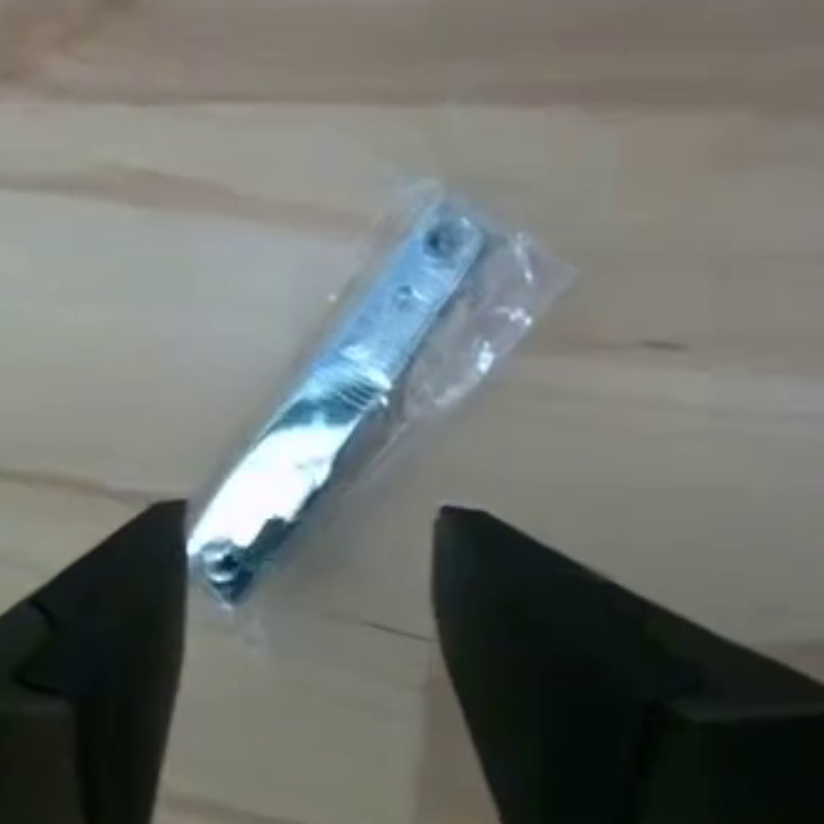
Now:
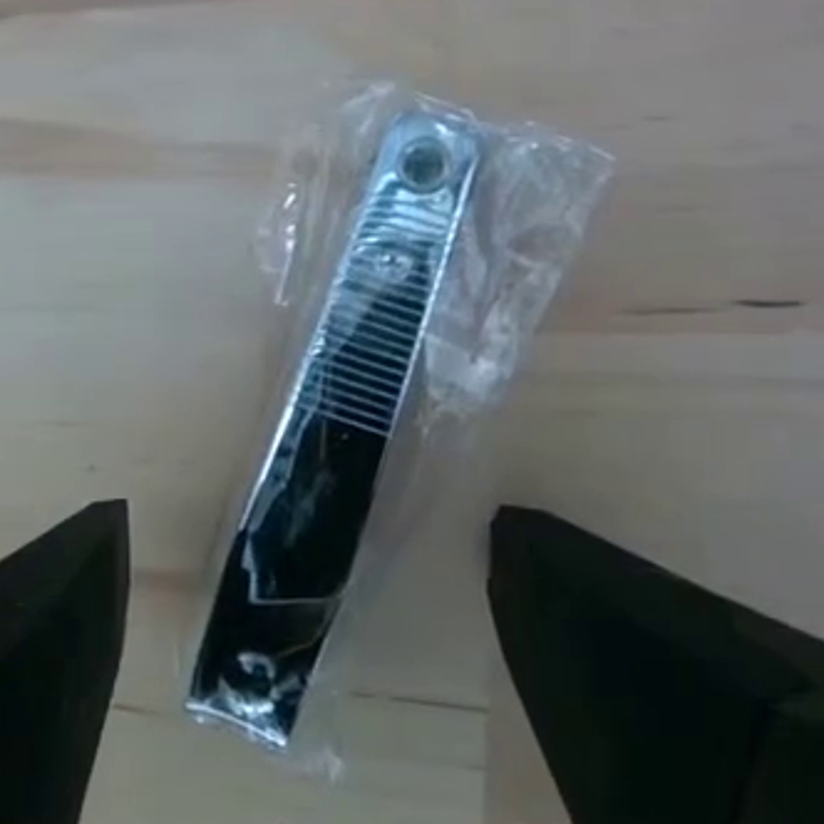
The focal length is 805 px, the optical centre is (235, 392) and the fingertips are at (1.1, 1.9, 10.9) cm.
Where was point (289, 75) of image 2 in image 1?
[351, 164]
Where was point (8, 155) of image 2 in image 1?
[140, 196]
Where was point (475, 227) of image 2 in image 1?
[468, 290]
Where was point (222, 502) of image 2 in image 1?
[228, 450]
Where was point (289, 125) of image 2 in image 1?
[341, 194]
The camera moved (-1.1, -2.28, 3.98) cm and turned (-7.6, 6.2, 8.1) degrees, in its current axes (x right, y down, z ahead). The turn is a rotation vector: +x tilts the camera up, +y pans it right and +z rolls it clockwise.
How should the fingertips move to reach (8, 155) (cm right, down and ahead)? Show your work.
Same point in image 1: (140, 196)
Lens distortion: small
Corrected for the turn = (140, 196) rotated by (7.6, -6.2, -8.1) degrees = (8, 96)
Parallax in y = 96 - 155 = -59 px
Pixels from centre = 96 - 392 = -296 px
Depth = (focal length * move down - pixels from centre * move ahead) / parallax = (805 * (-2.28) - (-296) * 3.98) / (-59) = (-1835.4 - (-1178.08)) / (-59) = -657.32 / (-59) = 11.1 cm
Right of the camera = (x - centre x) * depth / focal length = (8 - 235) * 11.1 / 805 = -3.1 cm
Down from the camera = (y - centre y) * depth / focal length = (155 - 392) * 11.1 / 805 = -3.3 cm
From the fingertips = (right, down, depth) - fingertips = (-3.1, -3.3, 11.1) - (1.1, 1.9, 10.9) = (-4.2, -5.2, 0.2) cm
Between the fingers? no
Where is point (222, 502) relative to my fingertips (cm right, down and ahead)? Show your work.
Same point in image 1: (228, 450)
Lens distortion: small
Corrected for the turn = (228, 450) rotated by (7.6, -6.2, -8.1) degrees = (141, 350)
Parallax in y = 350 - 502 = -152 px
Pixels from centre = 350 - 392 = -42 px
Depth = (focal length * move down - pixels from centre * move ahead) / parallax = (805 * (-2.28) - (-42) * 3.98) / (-152) = (-1835.4 - (-167.16)) / (-152) = -1668.24 / (-152) = 11.0 cm
Right of the camera = (x - centre x) * depth / focal length = (222 - 235) * 11.0 / 805 = -0.2 cm
Down from the camera = (y - centre y) * depth / focal length = (502 - 392) * 11.0 / 805 = 1.5 cm
From the fingertips = (right, down, depth) - fingertips = (-0.2, 1.5, 11.0) - (1.1, 1.9, 10.9) = (-1.3, -0.4, 0.1) cm
Between the fingers? yes
